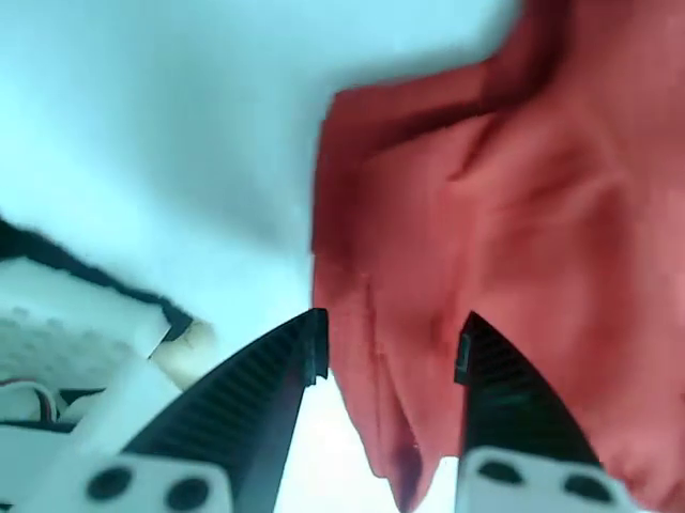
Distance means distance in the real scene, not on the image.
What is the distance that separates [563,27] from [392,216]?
5.7 centimetres

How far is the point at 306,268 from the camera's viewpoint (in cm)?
14.2

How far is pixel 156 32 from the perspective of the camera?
11.5cm

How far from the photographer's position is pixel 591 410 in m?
0.15

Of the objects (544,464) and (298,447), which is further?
(298,447)

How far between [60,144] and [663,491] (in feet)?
0.70

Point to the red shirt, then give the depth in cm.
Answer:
(515,235), 13.3 cm

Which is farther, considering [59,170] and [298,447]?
[298,447]

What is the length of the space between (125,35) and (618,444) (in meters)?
0.18

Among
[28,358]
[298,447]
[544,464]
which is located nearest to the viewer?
[544,464]

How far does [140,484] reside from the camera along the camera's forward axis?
71mm

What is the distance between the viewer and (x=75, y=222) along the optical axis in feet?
0.48

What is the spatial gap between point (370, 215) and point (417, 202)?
0.043 feet

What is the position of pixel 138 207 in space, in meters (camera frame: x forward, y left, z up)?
(0.141, 0.062, 0.014)

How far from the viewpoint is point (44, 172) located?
0.458ft

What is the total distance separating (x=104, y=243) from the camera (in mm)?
149

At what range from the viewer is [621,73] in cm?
10.4

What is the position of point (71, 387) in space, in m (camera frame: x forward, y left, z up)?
(0.156, 0.090, -0.042)
